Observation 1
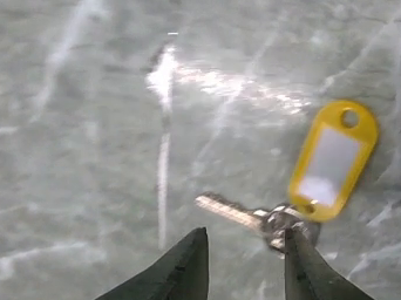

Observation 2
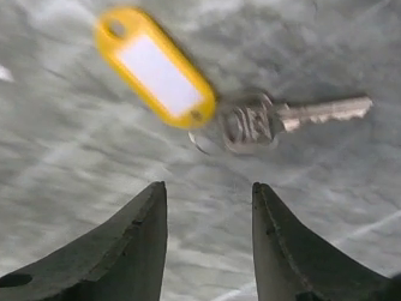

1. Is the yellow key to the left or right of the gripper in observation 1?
Right
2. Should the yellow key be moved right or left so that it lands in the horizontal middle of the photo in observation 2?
Right
